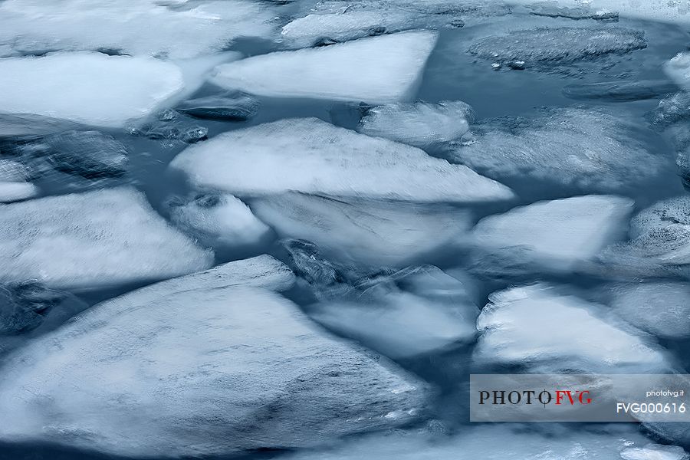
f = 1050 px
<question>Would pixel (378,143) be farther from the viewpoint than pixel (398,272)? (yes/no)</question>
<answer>Yes.</answer>
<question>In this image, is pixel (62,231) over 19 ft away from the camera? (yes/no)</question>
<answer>No.</answer>
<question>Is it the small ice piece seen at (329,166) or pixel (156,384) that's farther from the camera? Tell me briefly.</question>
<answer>The small ice piece seen at (329,166) is the farther one.</answer>
